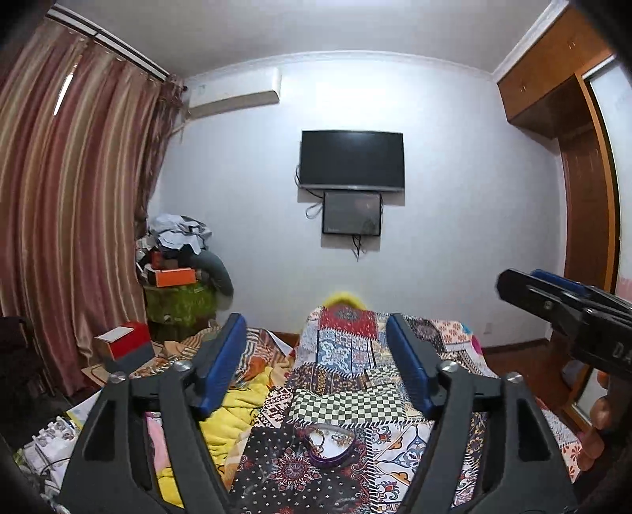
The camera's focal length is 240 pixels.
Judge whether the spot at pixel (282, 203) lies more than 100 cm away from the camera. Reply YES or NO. YES.
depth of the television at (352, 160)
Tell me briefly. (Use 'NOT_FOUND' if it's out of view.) Around 156 cm.
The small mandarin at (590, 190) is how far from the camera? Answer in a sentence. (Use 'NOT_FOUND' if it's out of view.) NOT_FOUND
